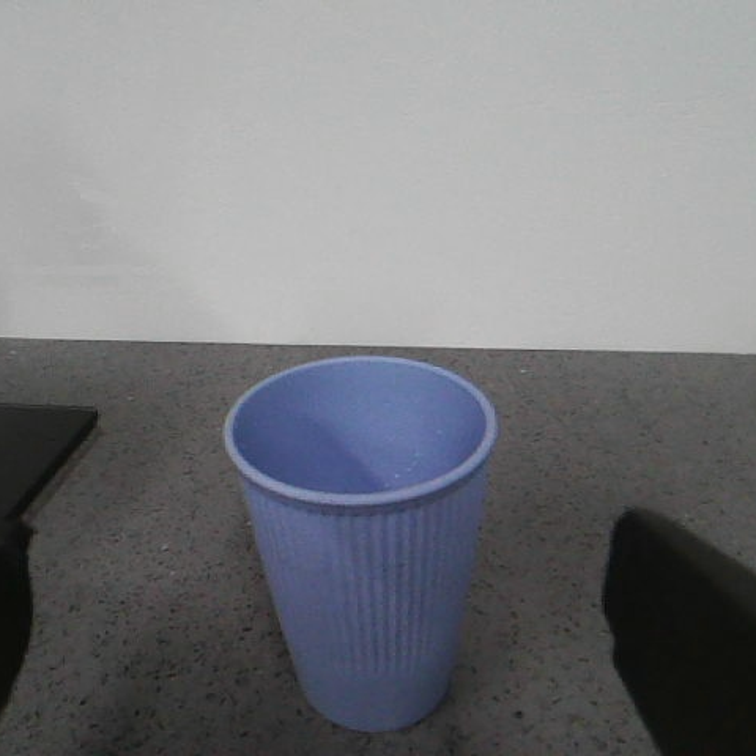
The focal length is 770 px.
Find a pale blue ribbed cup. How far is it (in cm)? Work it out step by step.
Position in the image: (359, 452)
Endpoints: (339, 359), (442, 698)
Size in pixels = sqrt((442 - 339)^2 + (698 - 359)^2) = 354 px
True size ≈ 11.8 cm
Depth = focal length * true size / size in pixels = 770 * 11.8 / 354 = 25.7 cm
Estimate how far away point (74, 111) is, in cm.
47.9
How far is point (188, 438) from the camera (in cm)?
43.2
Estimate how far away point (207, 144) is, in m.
0.476
